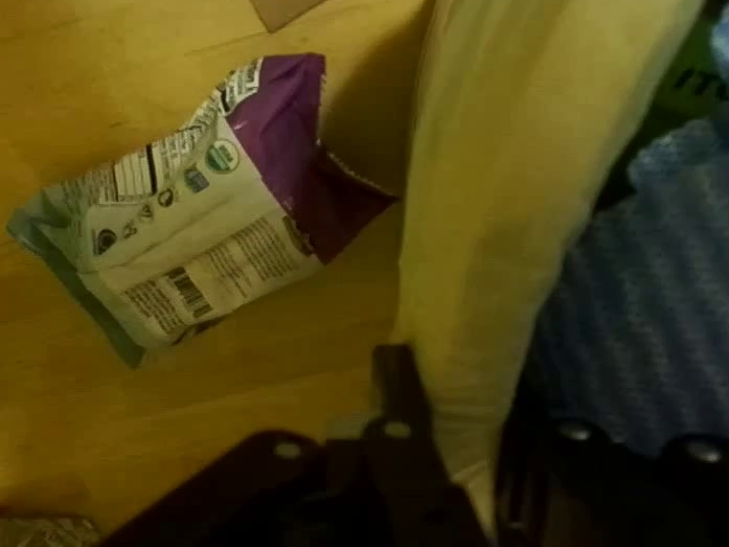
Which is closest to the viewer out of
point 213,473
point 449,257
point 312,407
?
point 213,473

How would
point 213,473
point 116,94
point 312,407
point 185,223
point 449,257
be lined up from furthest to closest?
point 312,407 → point 116,94 → point 185,223 → point 449,257 → point 213,473

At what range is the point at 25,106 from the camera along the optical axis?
307mm

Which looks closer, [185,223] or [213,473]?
[213,473]

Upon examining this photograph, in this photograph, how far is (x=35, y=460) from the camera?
0.384 metres

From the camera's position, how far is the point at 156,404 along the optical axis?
1.238ft

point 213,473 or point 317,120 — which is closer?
point 213,473

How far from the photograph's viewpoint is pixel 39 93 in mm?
306

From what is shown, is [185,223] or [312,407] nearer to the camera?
[185,223]

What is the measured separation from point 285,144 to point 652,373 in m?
0.184

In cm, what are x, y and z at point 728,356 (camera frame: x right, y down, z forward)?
(6.1, 1.4, 13.5)

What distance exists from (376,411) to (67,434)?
288 millimetres

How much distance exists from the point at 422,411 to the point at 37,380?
28.5 centimetres

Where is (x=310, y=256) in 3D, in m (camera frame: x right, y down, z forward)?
(-0.022, -0.006, 0.298)

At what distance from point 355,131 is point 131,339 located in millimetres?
133

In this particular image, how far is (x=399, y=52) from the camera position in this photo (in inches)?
12.45

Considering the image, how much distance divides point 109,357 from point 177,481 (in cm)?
8.4

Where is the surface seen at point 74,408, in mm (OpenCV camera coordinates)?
(-146, 68, 373)

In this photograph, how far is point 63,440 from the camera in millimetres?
380

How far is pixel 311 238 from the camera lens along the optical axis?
0.965 ft

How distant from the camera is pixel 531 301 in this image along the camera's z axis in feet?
0.426

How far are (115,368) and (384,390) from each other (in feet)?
0.834

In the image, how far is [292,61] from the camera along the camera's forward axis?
301 millimetres
